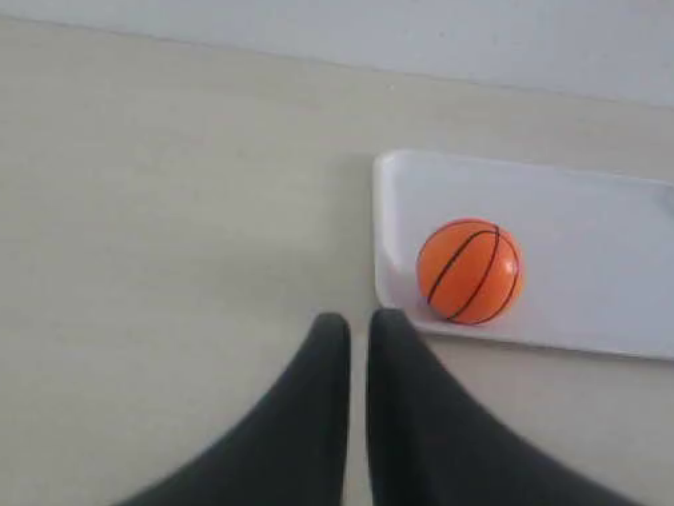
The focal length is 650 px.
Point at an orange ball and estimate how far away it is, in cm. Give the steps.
Location: (469, 270)
Endpoints: (417, 271), (522, 271)
Size in the image = 522 − 417 = 105 px
Physical size ≈ 5.7 cm
Distance from the camera = focal length × physical size / size in the image = 650 × 5.7 / 105 = 35.3 cm
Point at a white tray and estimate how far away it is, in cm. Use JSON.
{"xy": [602, 258], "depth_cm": 45.0}
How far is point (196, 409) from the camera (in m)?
0.31
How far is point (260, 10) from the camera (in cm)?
61.8
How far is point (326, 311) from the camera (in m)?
0.37
